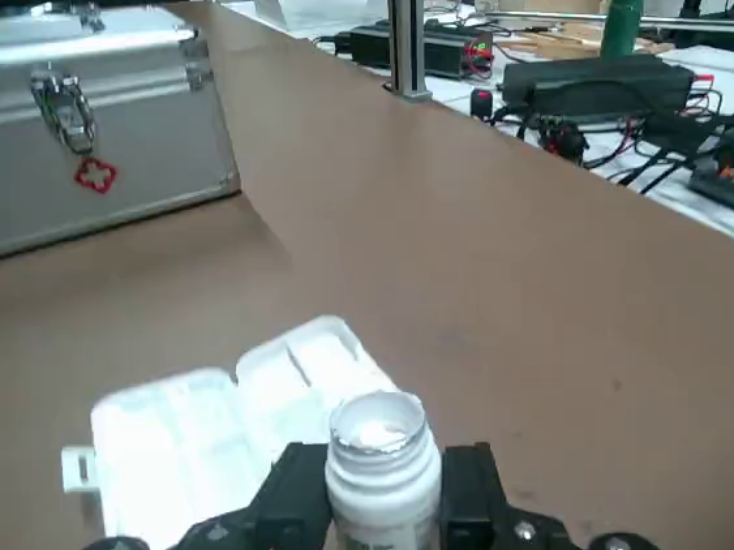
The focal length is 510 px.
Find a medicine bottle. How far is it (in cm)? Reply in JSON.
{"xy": [378, 465], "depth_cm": 11.6}
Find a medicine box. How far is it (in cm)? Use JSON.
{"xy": [222, 413], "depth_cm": 28.8}
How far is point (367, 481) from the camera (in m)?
0.12
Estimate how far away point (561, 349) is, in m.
0.35
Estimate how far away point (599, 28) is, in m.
1.09
